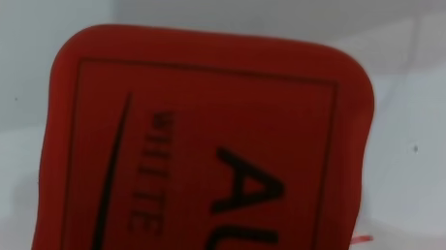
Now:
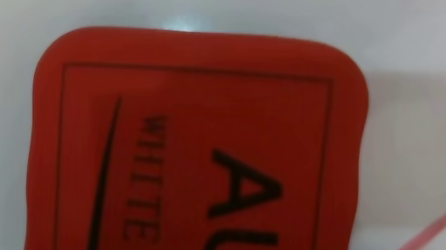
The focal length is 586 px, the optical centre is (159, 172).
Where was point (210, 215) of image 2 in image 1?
moved
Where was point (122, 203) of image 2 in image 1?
moved
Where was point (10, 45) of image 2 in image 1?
out of view
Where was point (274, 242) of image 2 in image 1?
moved
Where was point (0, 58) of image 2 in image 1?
out of view
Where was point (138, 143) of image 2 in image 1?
moved
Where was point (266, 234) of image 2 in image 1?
moved
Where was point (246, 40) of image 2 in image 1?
moved
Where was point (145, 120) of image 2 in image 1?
moved
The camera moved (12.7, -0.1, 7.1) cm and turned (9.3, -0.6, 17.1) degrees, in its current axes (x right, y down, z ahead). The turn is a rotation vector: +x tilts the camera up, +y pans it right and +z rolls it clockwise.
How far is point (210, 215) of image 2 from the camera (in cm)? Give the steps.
In image 1: it moved, so can't triangulate
Depth by eye ≈ 9.3 cm
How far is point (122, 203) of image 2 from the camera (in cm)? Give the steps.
In image 1: it moved, so can't triangulate
Depth by eye ≈ 9.3 cm
